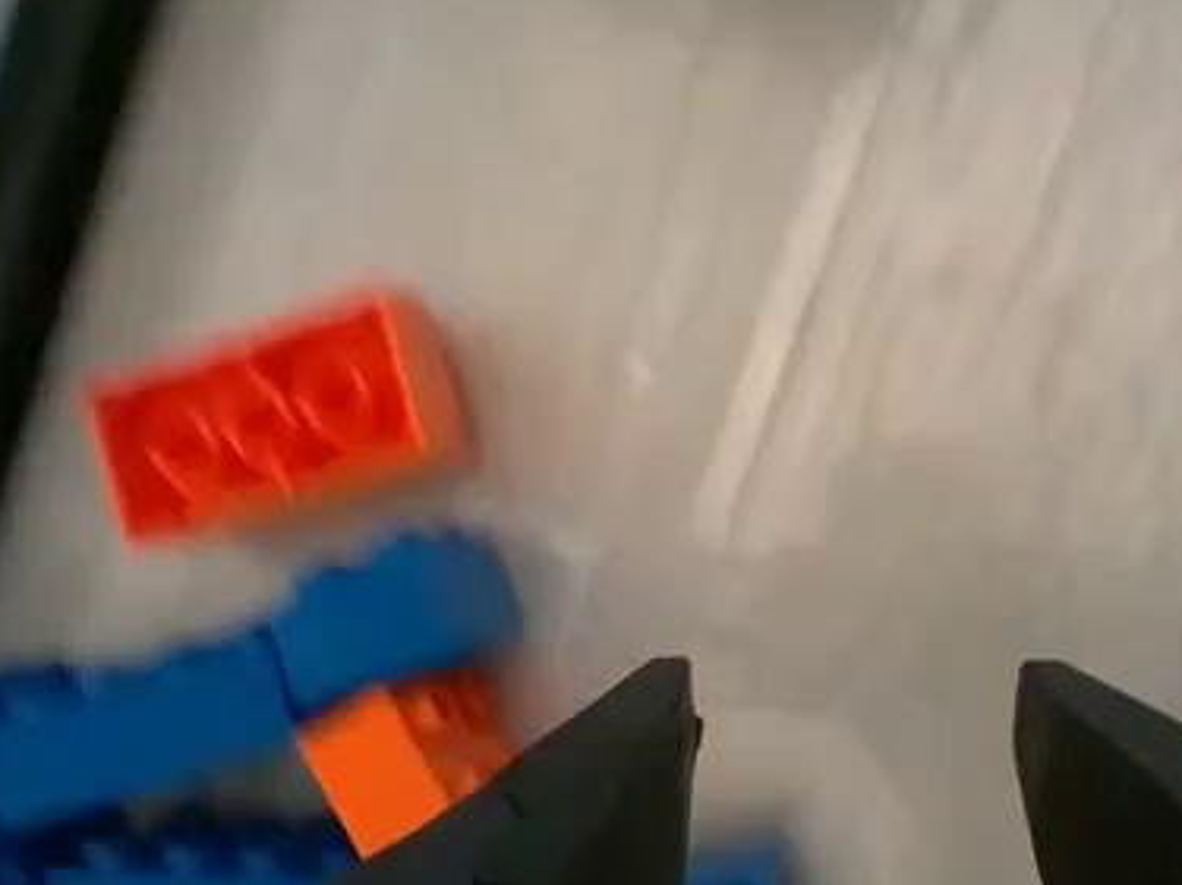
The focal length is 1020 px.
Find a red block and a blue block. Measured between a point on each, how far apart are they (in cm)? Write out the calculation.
Red block: at (316, 414), depth: about 18.3 cm
Blue block: at (398, 618), depth: about 17.2 cm
Gap in the image plane: about 4.1 cm
Depth gap = 18.3 - 17.2 = 1.1 cm
Straight-line distance = sqrt(gap in the image plane^2 + depth gap^2) = sqrt(4.1^2 + 1.1^2) = 4.2 cm
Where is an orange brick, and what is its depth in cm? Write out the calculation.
Pixel: (405, 747)
Edge pixels: (329, 797), (492, 701)
Size in the image = sqrt((492 - 329)^2 + (797 - 701)^2) = 189 px
True size: about 3.3 cm
Distance = focal length * true size / size in the image = 1020 * 3.3 / 189 = 17.8 cm
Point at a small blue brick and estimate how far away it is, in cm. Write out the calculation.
Pixel: (111, 738)
Edge pixels: (113, 672), (147, 793)
Size in the image = sqrt((147 - 113)^2 + (793 - 672)^2) = 126 px
True size: about 2.3 cm
Distance = focal length * true size / size in the image = 1020 * 2.3 / 126 = 18.6 cm
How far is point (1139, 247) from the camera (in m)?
0.183
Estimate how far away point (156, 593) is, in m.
0.215
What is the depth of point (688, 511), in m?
0.198
